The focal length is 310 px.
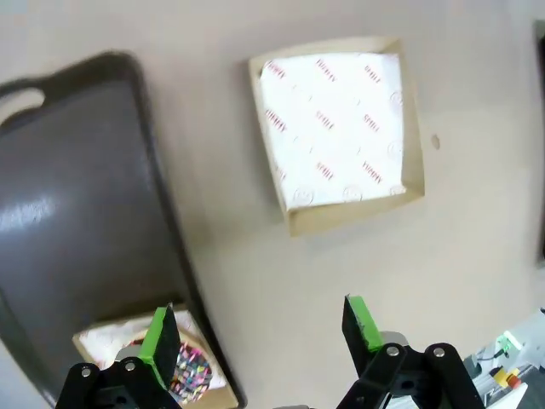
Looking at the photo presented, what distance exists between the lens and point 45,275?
0.831ft

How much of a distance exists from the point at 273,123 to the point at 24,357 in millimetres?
415

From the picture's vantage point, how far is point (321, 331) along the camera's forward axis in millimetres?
318

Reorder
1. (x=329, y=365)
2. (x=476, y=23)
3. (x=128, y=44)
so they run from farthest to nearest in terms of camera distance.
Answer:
(x=329, y=365), (x=476, y=23), (x=128, y=44)

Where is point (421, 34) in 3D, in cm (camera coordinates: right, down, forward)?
(14.6, -16.9, 24.1)

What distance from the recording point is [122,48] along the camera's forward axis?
21.4 cm

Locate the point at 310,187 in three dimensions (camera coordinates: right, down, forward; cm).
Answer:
(3.4, -1.8, 26.9)

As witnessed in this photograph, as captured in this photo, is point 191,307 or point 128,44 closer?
point 128,44

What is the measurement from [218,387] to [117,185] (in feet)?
0.729

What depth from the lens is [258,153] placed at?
256 millimetres

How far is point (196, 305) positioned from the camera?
282 millimetres

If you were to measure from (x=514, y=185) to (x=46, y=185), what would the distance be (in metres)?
0.524

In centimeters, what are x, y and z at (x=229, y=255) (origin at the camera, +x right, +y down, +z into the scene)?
(-3.9, 4.2, 27.8)

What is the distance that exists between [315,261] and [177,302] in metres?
0.139

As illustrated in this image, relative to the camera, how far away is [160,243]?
0.261 metres

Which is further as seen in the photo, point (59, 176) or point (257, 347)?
point (257, 347)

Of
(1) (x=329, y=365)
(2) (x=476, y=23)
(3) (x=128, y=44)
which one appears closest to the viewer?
(3) (x=128, y=44)

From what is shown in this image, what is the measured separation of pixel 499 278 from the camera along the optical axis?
1.133 ft

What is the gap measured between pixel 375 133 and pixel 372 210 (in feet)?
0.227

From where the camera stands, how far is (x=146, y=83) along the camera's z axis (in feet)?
0.743

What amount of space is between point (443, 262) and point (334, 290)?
0.138 m

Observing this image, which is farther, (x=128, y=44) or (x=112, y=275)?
(x=112, y=275)

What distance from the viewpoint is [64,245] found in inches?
9.78
